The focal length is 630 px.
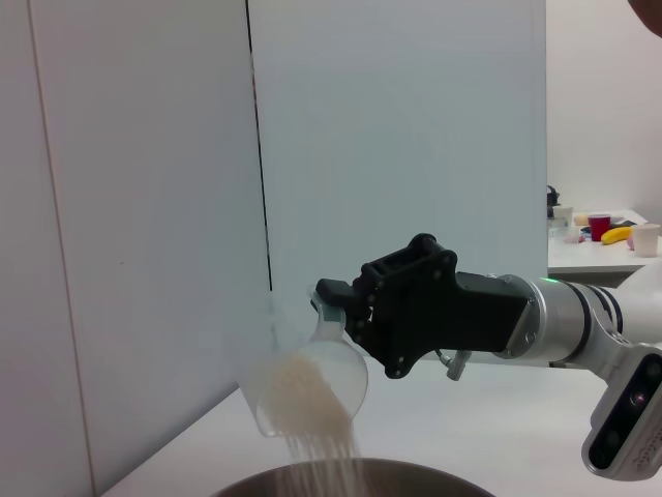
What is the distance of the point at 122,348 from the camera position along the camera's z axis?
0.65 metres

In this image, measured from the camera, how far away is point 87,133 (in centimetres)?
60.8

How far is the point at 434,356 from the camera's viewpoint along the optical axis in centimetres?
90.9

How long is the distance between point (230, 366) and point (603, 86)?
7.165 feet

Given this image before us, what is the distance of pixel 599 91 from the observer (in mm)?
2490

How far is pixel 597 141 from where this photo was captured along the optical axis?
2.52 m

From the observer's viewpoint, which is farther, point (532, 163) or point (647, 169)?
point (647, 169)

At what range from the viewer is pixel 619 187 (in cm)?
253.3

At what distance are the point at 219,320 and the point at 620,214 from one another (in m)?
2.09

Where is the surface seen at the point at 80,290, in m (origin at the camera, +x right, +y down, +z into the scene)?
(-0.229, 0.037, 0.596)

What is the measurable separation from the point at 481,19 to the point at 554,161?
6.329ft

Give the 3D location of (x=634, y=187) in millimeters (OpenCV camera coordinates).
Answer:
(1227, -249, 2516)

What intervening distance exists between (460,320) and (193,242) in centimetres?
45.6

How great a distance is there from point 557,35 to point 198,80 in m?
2.15

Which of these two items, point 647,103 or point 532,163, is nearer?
point 532,163

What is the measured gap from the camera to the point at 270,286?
967mm

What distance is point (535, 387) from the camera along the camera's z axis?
0.78 metres

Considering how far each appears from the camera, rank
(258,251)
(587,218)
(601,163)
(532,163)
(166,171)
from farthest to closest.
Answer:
(601,163) > (587,218) > (258,251) > (532,163) > (166,171)

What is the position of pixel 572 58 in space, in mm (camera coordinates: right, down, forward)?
(980, -760, 2512)

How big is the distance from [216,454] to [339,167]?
0.43m

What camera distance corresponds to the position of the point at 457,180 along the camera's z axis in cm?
86.2

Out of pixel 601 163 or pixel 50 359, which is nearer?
pixel 50 359

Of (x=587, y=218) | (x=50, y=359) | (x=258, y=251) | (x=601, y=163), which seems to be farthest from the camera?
(x=601, y=163)
